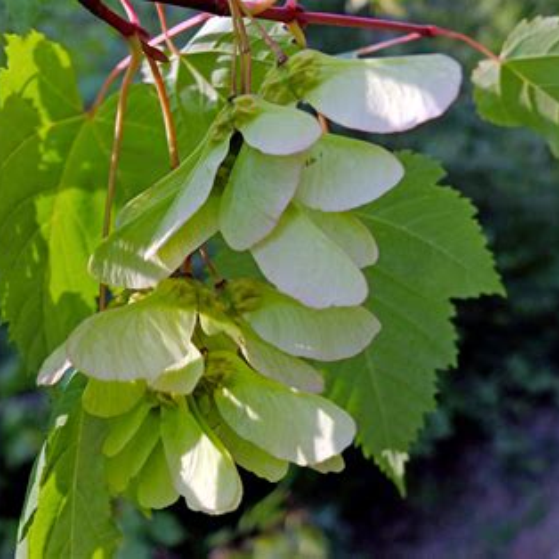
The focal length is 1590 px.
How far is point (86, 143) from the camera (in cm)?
30.1
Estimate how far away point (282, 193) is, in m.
0.220
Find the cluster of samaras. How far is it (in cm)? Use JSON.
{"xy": [248, 328], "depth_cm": 23.3}
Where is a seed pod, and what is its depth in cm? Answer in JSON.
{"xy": [369, 88], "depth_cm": 22.2}
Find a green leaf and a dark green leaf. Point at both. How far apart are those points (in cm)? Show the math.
Green leaf: pixel (40, 196), depth ≈ 29.6 cm
Dark green leaf: pixel (410, 310), depth ≈ 30.9 cm
Offset across the image ≈ 7.3 cm
Depth offset = 30.9 − 29.6 = 1.3 cm
Straight-line distance = √(offset across the image² + depth offset²) = √(7.3² + 1.3²) = 7.4 cm
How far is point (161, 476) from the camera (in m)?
0.234
